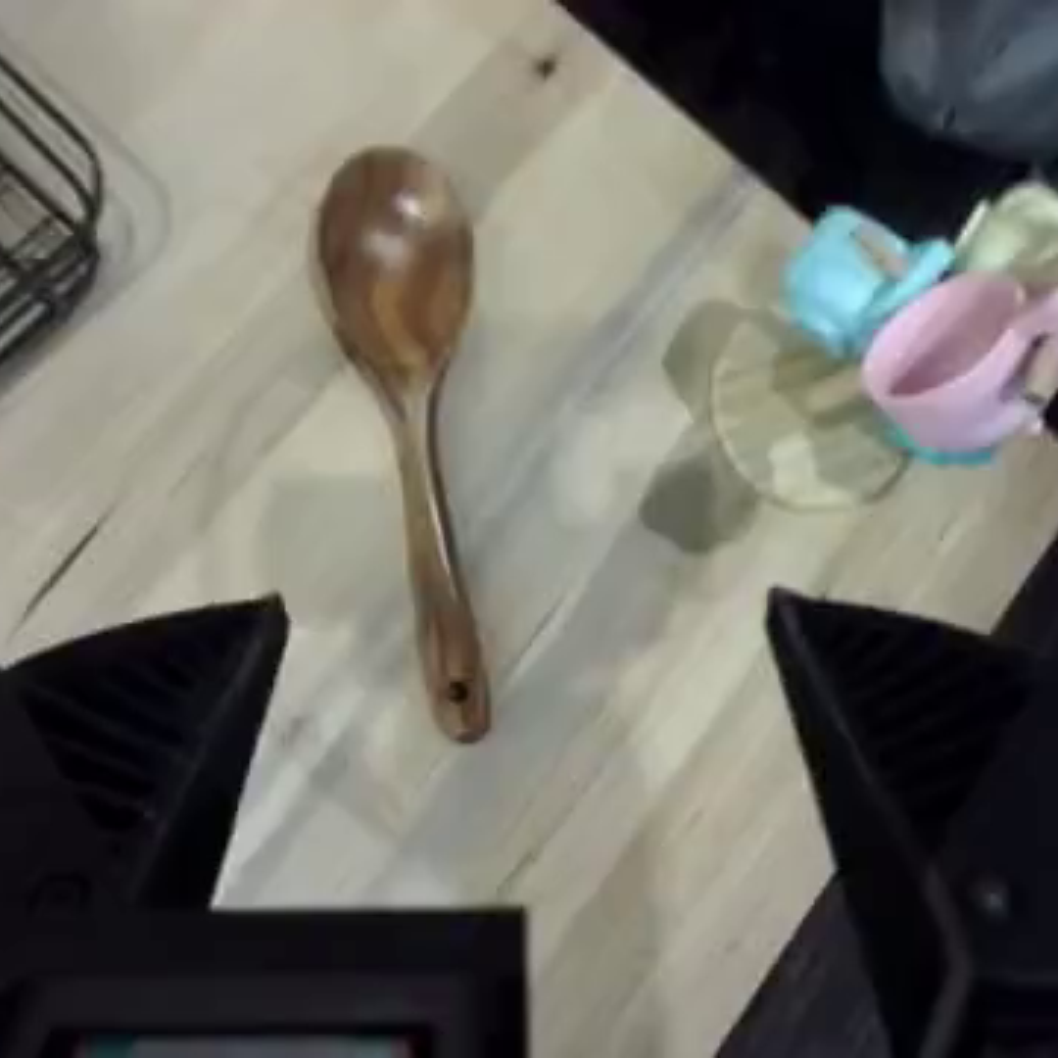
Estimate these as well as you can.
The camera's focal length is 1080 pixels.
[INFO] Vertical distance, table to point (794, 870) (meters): 0.000
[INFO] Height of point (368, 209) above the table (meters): 0.037
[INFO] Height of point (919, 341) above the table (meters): 0.132
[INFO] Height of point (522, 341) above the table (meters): 0.000
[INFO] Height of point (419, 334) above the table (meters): 0.025
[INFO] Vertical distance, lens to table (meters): 0.459
